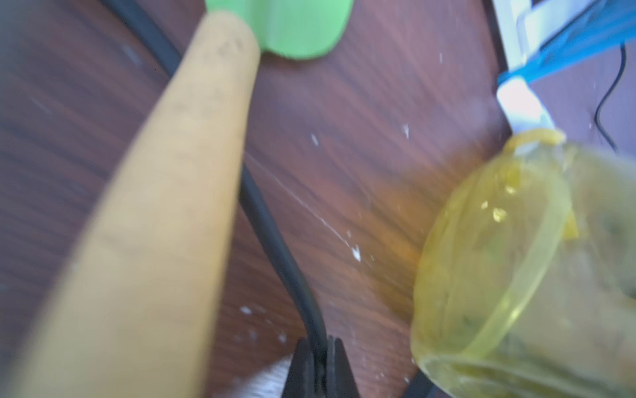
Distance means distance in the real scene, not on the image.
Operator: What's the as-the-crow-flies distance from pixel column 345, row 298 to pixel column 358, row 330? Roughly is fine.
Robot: Around 2 centimetres
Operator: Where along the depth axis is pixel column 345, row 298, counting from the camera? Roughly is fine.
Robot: Around 11 centimetres
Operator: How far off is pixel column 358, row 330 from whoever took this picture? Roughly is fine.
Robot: Around 11 centimetres
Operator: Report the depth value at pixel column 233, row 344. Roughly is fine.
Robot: Around 9 centimetres
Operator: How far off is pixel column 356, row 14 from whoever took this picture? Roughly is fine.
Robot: Around 10 centimetres
